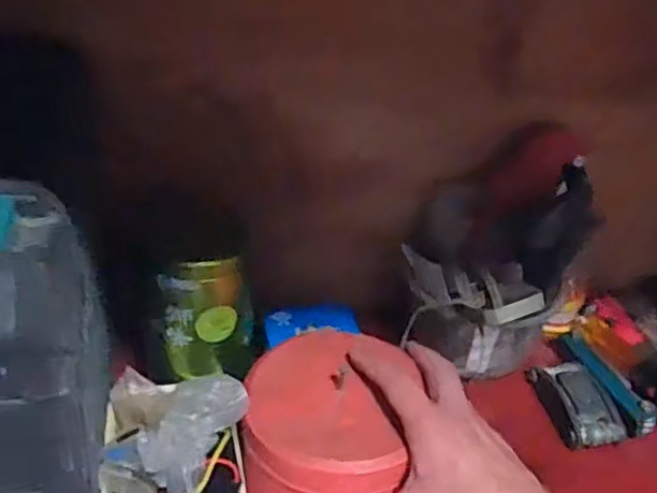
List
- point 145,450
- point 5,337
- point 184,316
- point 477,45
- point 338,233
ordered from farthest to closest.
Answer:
1. point 338,233
2. point 477,45
3. point 184,316
4. point 145,450
5. point 5,337

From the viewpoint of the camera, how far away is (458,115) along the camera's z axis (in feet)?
1.789

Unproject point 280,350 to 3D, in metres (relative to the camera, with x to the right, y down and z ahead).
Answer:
(-0.032, 0.071, 0.466)

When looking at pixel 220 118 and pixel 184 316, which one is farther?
pixel 220 118

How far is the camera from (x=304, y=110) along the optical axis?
0.545 m

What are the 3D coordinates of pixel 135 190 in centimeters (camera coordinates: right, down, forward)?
(-14.7, -4.3, 52.7)

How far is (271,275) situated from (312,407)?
16.4cm

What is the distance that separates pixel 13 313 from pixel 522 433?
0.436 meters

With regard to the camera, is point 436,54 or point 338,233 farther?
point 338,233

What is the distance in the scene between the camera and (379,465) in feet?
1.294

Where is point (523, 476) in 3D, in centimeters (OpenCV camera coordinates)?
(10.8, 12.8, 37.6)

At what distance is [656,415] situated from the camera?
1.725 ft

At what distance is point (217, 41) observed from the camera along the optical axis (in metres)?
0.512

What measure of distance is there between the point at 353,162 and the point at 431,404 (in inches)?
9.05

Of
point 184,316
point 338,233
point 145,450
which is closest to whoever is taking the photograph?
point 145,450

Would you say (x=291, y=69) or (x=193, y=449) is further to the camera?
(x=291, y=69)

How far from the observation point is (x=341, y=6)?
0.516 meters

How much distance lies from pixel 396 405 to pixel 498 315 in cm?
12.0

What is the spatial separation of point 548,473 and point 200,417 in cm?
28.7

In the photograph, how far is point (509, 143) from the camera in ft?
1.789

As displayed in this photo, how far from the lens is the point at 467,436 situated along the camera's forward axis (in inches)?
15.21

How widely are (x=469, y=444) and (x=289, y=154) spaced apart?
27.6 centimetres

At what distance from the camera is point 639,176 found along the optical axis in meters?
0.758
